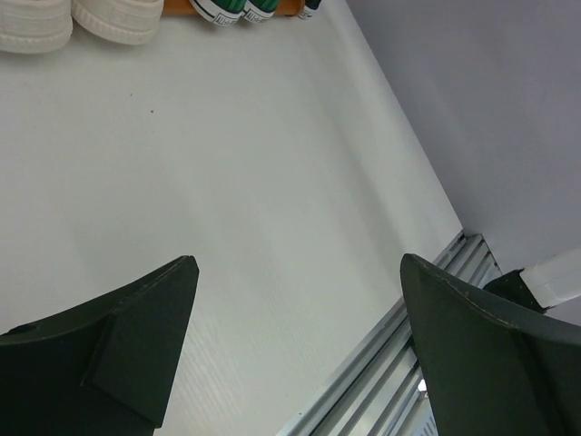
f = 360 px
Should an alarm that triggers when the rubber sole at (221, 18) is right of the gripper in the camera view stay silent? Yes.
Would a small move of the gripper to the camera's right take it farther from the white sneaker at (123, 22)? Yes.
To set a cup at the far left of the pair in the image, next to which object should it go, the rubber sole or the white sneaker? The white sneaker.
